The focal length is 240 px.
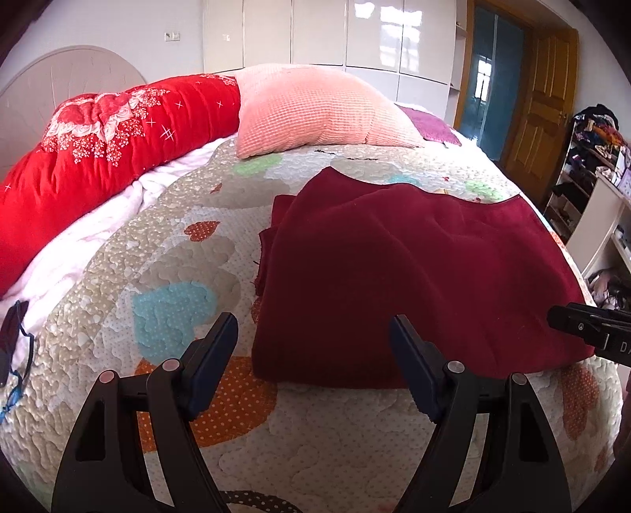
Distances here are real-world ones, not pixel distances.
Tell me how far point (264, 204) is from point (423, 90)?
1.936m

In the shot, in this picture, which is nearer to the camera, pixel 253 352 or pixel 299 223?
pixel 253 352

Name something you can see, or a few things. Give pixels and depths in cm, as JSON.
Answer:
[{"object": "quilted bed", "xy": [178, 245], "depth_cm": 25.0}]

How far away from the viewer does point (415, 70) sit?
1.326 meters

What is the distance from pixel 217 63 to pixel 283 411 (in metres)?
2.461

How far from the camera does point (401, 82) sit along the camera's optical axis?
143.0 centimetres

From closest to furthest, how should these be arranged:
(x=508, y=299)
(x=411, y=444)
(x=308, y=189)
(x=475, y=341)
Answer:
(x=411, y=444), (x=475, y=341), (x=508, y=299), (x=308, y=189)

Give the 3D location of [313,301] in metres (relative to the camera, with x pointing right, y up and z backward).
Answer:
(0.001, -0.028, -0.153)

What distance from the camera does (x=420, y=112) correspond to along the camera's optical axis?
75.3 cm

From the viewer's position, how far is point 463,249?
19.9cm

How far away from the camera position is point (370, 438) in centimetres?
11.5

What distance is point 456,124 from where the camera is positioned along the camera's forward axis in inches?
78.90

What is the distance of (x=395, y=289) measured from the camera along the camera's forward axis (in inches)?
6.28

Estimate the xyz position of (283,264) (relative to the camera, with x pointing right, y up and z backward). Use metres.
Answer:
(-0.020, -0.005, -0.171)

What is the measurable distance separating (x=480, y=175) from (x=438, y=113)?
5.432 ft

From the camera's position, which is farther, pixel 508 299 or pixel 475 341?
pixel 508 299

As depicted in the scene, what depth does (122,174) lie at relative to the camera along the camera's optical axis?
0.333 meters

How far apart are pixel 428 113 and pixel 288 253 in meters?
0.955
